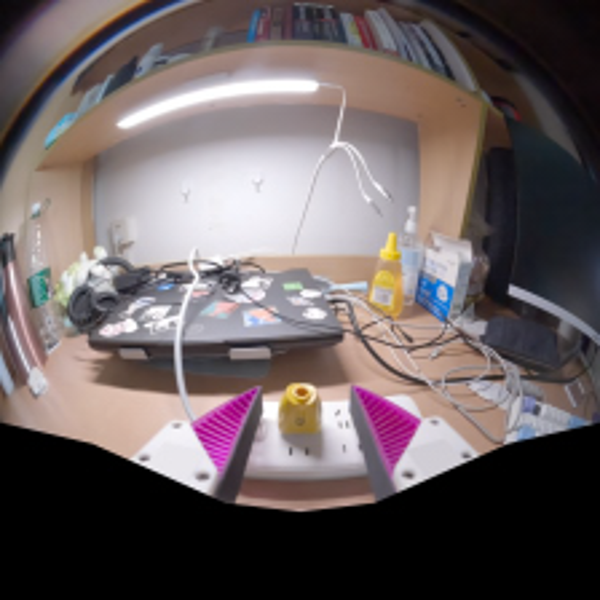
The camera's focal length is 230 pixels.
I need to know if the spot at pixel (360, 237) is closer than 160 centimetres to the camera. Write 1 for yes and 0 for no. 1
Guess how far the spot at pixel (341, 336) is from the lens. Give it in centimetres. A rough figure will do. Around 26 centimetres.
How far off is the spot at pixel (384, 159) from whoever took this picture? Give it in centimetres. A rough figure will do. 58 centimetres or so.
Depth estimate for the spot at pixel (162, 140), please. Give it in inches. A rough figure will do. About 19 inches.
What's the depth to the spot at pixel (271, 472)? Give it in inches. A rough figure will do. Estimated at 5 inches.
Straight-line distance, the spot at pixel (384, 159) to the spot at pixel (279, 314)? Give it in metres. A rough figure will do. Just about 0.60 metres.
